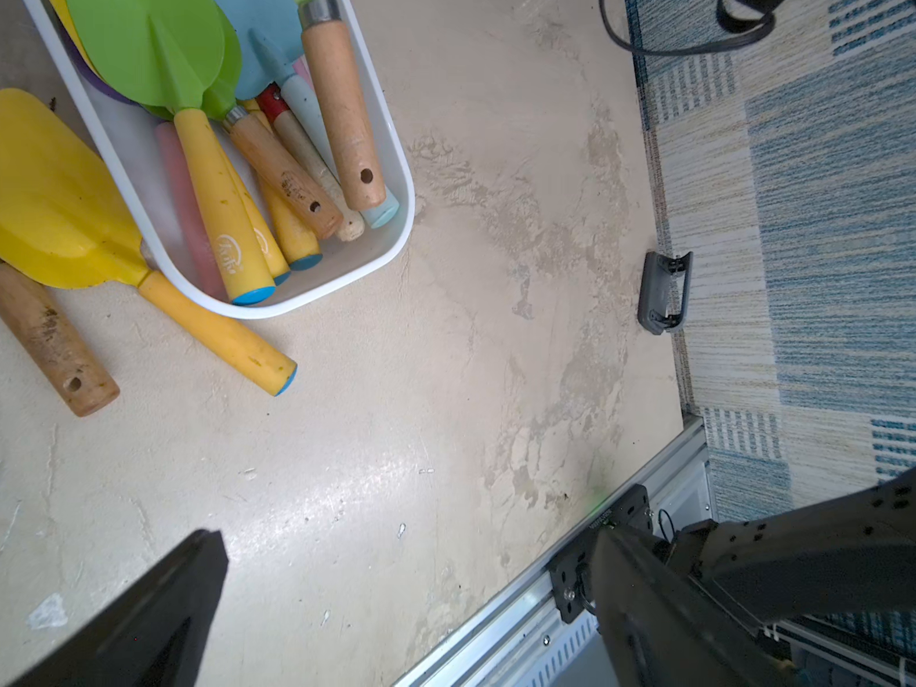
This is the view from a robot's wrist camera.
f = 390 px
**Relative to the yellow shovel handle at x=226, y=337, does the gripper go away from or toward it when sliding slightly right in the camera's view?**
away from

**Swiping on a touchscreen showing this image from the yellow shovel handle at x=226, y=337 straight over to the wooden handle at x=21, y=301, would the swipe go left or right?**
left

